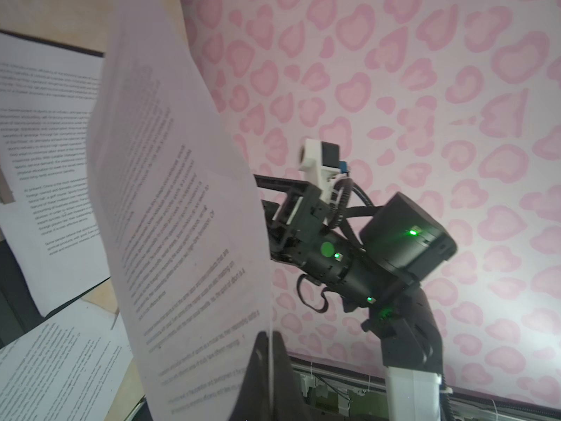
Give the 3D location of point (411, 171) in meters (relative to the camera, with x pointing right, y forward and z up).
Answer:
(0.284, 0.532, 0.079)

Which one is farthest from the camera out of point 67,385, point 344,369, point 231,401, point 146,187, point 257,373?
point 344,369

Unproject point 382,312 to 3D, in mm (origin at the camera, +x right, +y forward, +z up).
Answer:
(106, 255, -100)

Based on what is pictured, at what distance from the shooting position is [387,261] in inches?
9.63

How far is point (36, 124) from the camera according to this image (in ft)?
0.889

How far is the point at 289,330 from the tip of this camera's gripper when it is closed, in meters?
0.754

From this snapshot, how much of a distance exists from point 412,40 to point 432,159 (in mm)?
216

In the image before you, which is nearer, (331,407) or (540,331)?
(540,331)

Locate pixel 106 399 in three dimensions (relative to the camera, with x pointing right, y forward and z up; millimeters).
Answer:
(-268, 347, -271)

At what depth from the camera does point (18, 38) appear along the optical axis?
0.257m

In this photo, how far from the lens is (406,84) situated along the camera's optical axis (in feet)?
1.585

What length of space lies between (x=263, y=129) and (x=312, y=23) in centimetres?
22.9

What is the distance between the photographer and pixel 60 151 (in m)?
0.294

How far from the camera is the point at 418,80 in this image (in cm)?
47.6

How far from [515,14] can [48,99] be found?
71.1cm

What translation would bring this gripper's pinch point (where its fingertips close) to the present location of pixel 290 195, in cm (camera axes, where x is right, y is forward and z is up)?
(1.5, 12.4, 6.3)

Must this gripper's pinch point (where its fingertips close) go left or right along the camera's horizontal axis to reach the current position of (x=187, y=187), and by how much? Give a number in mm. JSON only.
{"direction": "left", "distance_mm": 40}

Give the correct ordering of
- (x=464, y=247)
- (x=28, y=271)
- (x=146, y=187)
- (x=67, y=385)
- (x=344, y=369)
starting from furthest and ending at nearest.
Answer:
(x=344, y=369) → (x=464, y=247) → (x=67, y=385) → (x=28, y=271) → (x=146, y=187)

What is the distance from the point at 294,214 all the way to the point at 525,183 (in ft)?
1.749

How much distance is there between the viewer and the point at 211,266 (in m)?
0.111

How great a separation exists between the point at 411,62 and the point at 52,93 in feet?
1.930

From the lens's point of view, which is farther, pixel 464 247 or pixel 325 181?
pixel 464 247

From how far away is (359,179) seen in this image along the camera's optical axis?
0.570 metres

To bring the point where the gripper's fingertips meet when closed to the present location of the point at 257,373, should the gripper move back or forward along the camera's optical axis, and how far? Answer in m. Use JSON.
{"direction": "back", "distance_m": 0.024}

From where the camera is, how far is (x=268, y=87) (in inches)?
22.17

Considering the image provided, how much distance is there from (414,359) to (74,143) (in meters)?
0.475

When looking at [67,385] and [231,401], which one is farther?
[67,385]
